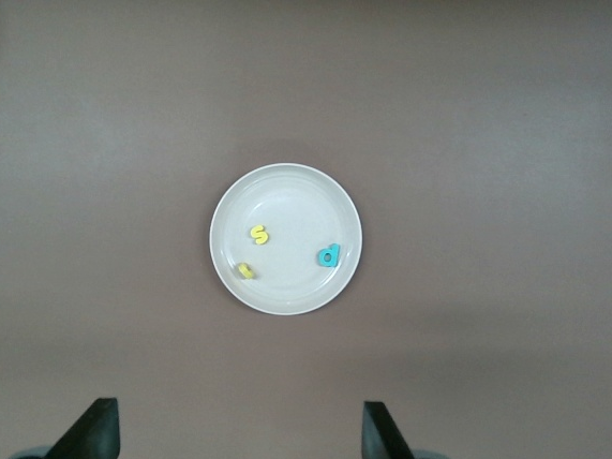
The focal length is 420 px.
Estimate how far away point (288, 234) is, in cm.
55.9
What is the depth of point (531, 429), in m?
0.587
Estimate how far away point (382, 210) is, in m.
0.557
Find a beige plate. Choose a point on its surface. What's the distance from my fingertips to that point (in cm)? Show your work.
Where the fingertips would meet: at (244, 410), depth ≈ 16.4 cm
Beige plate: at (290, 205), depth ≈ 55.4 cm
Forward = object depth − fingertip depth = 55.4 − 16.4 = 39.0 cm
Right of the fingertips ≈ 3.6 cm
Down from the fingertips ≈ -13.1 cm
Distance = √(forward² + right² + down²) = √(39.0² + 3.6² + (-13.1)²) = 41.3 cm
